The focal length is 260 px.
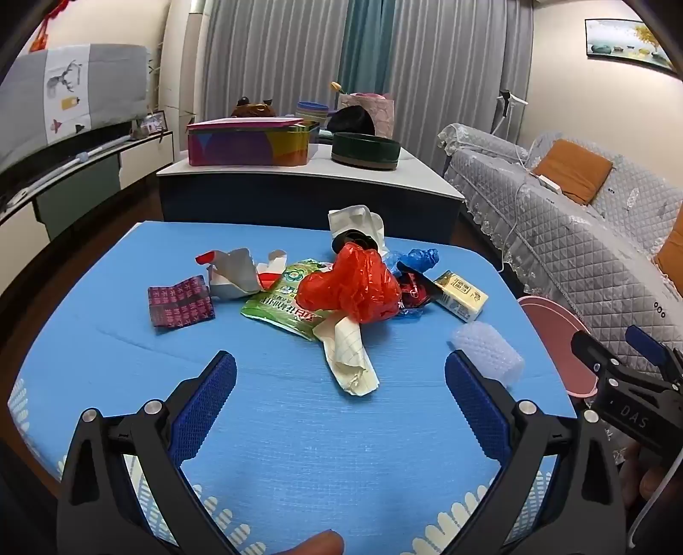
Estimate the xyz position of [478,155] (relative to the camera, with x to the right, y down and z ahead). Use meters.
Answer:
(0.839, -0.755, 1.334)

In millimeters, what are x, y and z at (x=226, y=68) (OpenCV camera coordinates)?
(-983, -1783, 1543)

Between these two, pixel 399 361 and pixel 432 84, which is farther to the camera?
pixel 432 84

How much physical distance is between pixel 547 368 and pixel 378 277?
0.266 m

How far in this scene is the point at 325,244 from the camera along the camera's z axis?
423mm

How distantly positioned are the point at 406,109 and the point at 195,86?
170.1 cm

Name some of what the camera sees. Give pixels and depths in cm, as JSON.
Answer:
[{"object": "blue mat", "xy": [299, 448], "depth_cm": 17.3}, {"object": "red plastic bag", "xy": [352, 286], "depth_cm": 22.8}]

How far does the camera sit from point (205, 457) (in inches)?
5.90

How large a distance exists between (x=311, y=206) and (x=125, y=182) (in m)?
1.379

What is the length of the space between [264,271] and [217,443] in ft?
0.703

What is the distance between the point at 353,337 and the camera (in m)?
0.223

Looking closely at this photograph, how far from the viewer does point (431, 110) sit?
179.8cm

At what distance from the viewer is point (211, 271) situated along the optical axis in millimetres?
263

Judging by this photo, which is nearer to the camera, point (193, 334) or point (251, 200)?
point (193, 334)

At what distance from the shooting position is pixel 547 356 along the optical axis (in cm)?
26.8

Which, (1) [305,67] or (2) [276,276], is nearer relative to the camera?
(2) [276,276]

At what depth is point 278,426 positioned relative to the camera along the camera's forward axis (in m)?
0.186

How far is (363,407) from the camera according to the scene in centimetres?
21.0
